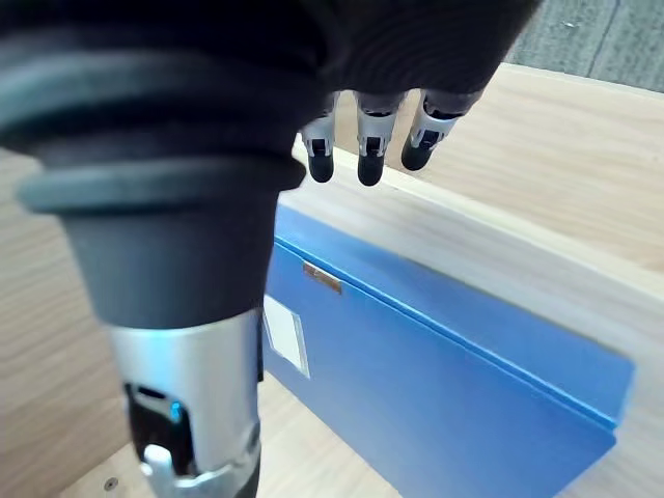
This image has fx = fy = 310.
### The point at (31,429) vs the point at (49,223): is the first one farther from the camera?
yes

### ok so the point at (30,354) and the point at (505,275), which one is further away from the camera in this shot
the point at (30,354)

### The point at (633,460) or the point at (564,119), which one's closer?
the point at (633,460)

### depth of the point at (629,292)
[cm]
13.8 cm

